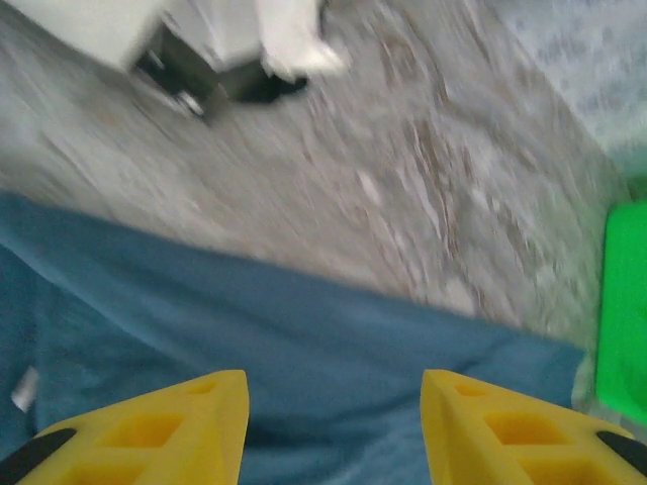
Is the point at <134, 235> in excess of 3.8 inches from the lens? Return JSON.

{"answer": true}

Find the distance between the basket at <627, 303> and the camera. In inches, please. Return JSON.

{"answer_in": 23}

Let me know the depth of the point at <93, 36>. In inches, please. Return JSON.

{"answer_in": 7}

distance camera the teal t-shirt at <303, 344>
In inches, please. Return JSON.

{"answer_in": 12}

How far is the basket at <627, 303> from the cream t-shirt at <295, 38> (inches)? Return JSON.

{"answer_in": 24}

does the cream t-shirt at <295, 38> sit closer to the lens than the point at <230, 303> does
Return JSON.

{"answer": true}

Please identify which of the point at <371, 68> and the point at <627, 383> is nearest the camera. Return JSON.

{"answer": "point at <371, 68>"}

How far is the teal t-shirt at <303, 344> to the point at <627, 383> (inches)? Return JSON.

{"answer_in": 21}

